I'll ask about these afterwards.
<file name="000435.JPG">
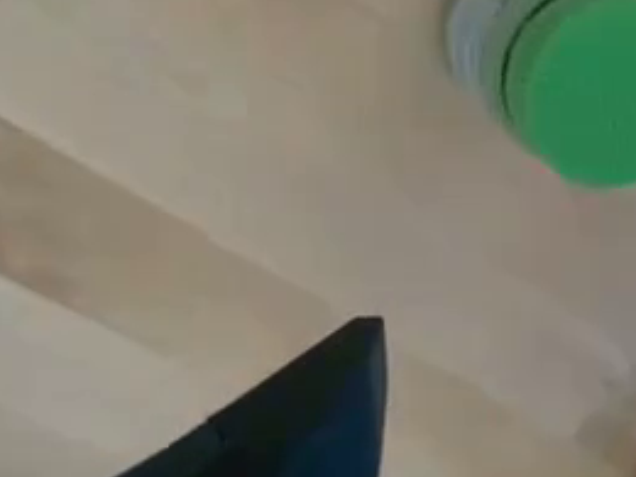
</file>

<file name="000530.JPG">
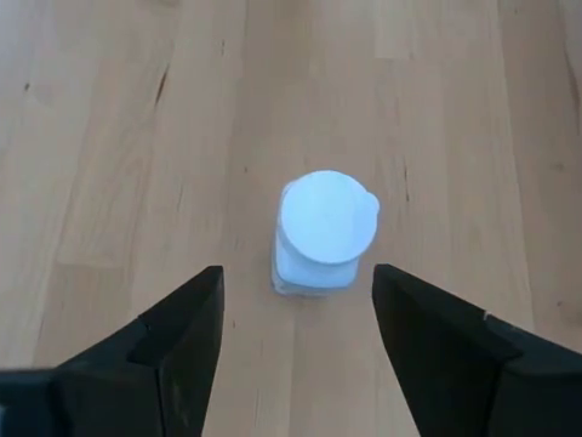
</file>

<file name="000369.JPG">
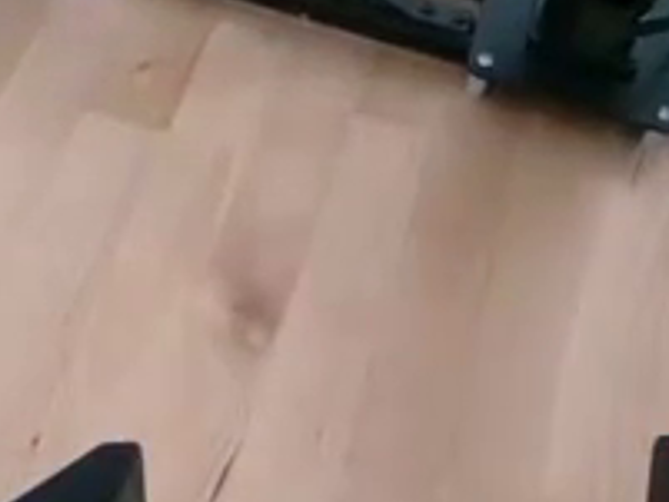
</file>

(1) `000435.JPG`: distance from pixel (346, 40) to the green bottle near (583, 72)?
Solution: around 9.7 centimeters
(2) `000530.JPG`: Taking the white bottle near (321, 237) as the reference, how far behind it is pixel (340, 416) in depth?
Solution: around 5.8 centimeters
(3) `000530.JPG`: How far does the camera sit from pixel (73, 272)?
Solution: around 22.1 centimeters
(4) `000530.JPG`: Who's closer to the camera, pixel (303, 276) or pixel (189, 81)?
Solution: pixel (303, 276)
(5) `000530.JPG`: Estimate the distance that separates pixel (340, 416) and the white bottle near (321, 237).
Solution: around 11.6 centimeters
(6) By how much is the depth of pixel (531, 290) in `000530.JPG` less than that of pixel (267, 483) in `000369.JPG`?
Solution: 25.4 centimeters
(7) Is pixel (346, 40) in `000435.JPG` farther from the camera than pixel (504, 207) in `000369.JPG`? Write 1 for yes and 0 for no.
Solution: 0
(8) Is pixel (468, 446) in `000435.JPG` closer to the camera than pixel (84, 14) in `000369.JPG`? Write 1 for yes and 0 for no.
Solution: 1
